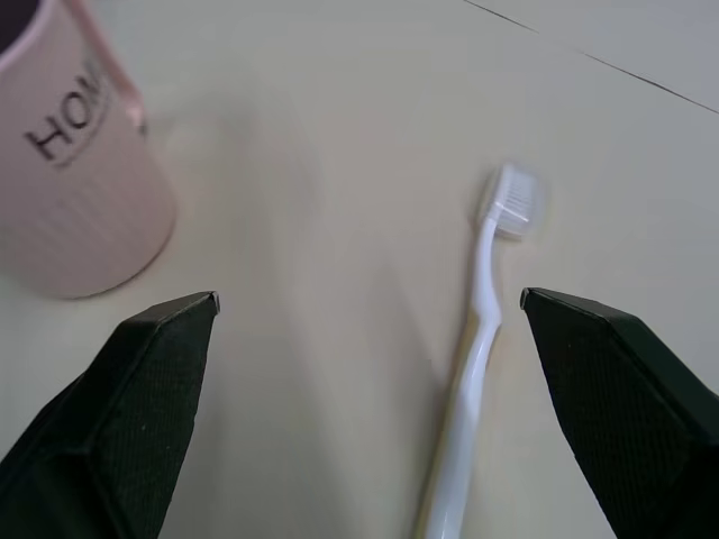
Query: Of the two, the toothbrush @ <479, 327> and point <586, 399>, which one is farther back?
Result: The toothbrush @ <479, 327>.
